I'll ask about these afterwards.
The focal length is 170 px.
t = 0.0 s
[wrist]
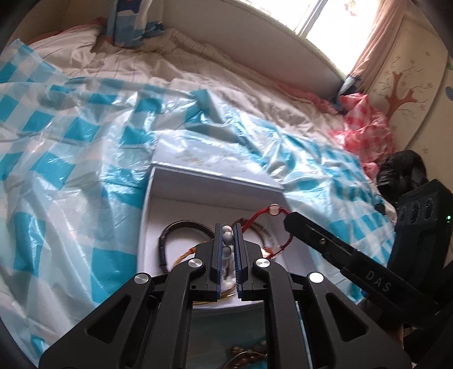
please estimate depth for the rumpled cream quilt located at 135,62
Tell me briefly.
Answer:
I'd say 43.8 cm.
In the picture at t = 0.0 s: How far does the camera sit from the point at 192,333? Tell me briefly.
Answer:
It's roughly 11.0 cm from the lens.
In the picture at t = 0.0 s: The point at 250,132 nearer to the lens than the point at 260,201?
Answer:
no
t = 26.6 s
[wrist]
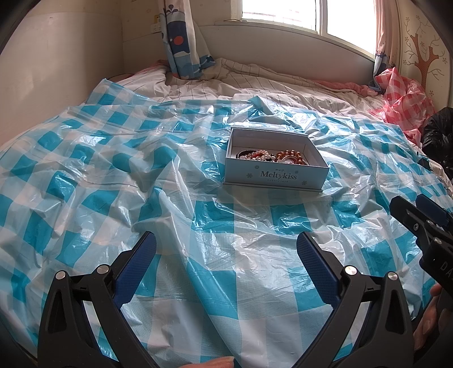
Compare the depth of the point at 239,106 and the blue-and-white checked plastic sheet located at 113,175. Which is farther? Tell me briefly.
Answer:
The more distant is the point at 239,106.
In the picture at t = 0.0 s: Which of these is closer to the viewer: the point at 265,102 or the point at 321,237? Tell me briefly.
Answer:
Should be the point at 321,237.
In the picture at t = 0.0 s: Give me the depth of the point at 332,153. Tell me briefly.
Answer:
I'd estimate 61.5 cm.
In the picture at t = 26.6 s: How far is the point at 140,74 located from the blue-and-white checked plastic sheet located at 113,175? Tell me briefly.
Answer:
Straight line: 65.8 cm.
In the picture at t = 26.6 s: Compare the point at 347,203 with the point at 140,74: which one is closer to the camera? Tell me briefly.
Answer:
Closer: the point at 347,203
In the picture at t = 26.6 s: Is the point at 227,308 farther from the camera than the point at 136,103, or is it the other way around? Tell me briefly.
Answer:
It's the point at 136,103.
